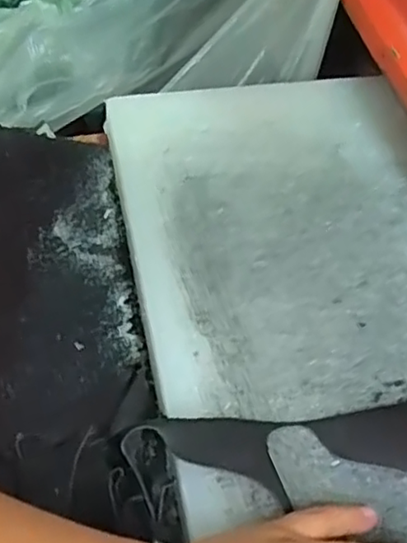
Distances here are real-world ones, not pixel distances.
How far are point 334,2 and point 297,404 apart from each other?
342 mm

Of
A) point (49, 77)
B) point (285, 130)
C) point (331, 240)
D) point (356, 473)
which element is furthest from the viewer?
point (49, 77)

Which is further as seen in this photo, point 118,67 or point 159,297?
point 118,67

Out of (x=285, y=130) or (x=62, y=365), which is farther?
(x=285, y=130)

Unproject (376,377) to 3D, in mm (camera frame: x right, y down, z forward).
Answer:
(110, 67, 404)

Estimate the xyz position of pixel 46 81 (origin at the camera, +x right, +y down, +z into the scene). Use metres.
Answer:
(-0.179, -0.216, 0.690)

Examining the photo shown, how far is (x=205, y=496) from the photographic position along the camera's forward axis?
0.356m

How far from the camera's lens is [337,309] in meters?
0.428

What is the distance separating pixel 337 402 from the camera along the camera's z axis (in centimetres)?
39.2

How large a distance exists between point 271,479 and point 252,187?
20.8 cm

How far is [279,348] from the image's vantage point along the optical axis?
1.335ft

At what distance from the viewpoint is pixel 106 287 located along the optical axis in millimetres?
457

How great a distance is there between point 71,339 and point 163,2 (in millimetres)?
373

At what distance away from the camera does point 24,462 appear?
376mm

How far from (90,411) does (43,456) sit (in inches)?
1.55

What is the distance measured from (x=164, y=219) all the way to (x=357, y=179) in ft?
0.517

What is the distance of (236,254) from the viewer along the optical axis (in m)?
0.440

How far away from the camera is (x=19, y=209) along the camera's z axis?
46.0cm

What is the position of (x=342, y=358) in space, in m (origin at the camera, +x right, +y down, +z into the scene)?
(0.089, 0.056, 0.408)

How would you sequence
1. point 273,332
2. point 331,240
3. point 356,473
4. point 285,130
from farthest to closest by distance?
1. point 285,130
2. point 331,240
3. point 273,332
4. point 356,473

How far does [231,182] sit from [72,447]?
0.216m

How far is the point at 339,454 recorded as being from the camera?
0.376 m

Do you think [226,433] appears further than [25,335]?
No
